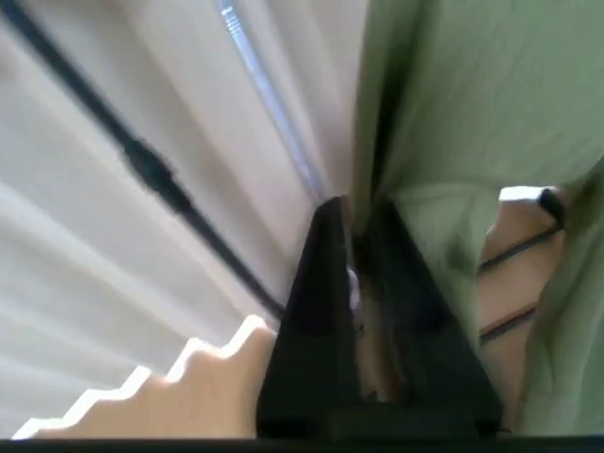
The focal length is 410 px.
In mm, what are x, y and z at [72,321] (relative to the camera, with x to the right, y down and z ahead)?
(-472, 196, 862)

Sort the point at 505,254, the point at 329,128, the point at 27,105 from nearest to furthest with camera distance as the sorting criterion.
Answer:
the point at 27,105 < the point at 329,128 < the point at 505,254

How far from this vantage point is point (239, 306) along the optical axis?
1.068 metres

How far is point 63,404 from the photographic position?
3.598 feet

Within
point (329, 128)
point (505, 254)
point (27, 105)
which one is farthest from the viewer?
point (505, 254)

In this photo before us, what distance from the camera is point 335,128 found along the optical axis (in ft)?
2.410

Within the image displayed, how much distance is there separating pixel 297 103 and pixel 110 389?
0.945 metres

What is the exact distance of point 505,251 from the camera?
1115 millimetres

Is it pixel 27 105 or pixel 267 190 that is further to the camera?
pixel 267 190

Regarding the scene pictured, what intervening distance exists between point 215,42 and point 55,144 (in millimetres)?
257

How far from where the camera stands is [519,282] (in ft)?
3.482

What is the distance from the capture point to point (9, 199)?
60.4 centimetres

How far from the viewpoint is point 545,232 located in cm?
110.5

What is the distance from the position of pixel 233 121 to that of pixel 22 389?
844mm

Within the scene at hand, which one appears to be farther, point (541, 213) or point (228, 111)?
point (541, 213)

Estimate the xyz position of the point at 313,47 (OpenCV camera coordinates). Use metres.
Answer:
(0.019, -0.264, 0.596)

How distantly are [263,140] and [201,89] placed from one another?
0.138m

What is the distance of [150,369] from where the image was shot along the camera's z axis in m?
1.120

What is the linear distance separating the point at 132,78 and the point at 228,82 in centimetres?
12.8

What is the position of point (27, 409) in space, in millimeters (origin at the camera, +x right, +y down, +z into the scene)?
(-691, 462, 1054)

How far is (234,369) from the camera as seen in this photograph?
3.887 feet

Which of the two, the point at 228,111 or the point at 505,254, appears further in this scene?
the point at 505,254

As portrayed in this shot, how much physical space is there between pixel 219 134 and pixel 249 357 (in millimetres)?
752
